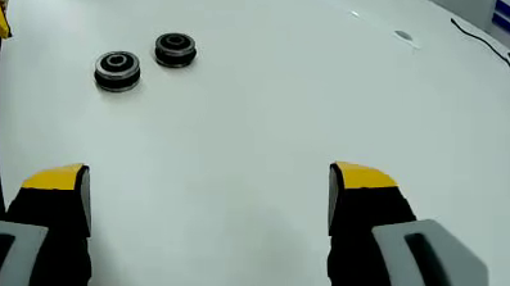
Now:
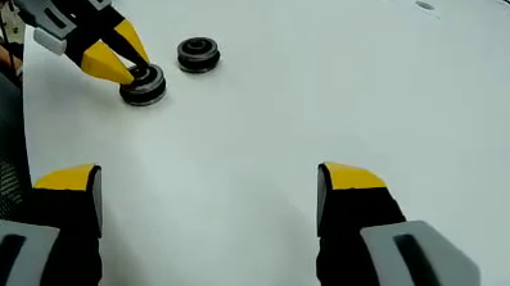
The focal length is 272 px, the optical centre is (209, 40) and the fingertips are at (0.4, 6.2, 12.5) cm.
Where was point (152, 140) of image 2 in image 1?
[123, 129]
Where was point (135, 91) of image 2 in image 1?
[109, 77]
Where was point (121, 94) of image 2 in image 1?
[95, 77]
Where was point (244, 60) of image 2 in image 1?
[221, 62]
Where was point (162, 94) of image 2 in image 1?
[135, 83]
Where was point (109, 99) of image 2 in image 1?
[83, 81]
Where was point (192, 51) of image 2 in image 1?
[169, 46]
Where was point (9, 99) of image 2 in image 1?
out of view
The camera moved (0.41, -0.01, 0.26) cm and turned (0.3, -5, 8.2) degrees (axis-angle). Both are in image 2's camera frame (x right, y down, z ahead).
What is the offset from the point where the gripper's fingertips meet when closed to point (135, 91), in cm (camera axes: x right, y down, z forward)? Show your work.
Match in image 1: (109, 77)
Lens distortion: small
Corrected for the turn = (109, 77) rotated by (-0.3, 5, -8.2) degrees = (141, 89)
Shift in x = 141 - 135 = 6 px, too small to triangulate
Depth by eye ≈ 22.4 cm
Right of the camera ≈ -6.3 cm
Down from the camera ≈ 4.4 cm
Offset = (right, down, depth) - fingertips = (-6.3, 4.4, 22.4) - (0.4, 6.2, 12.5) = (-6.7, -1.8, 9.9) cm
Between the fingers? no
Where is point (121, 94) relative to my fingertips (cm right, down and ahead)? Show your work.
Match in image 1: (95, 77)
Lens distortion: small
Corrected for the turn = (95, 77) rotated by (-0.3, 5, -8.2) degrees = (128, 91)
Shift in x = 128 - 121 = 7 px, too small to triangulate
Depth by eye ≈ 23.2 cm
Right of the camera ≈ -7.9 cm
Down from the camera ≈ 4.9 cm
Offset = (right, down, depth) - fingertips = (-7.9, 4.9, 23.2) - (0.4, 6.2, 12.5) = (-8.3, -1.3, 10.7) cm
Between the fingers? no
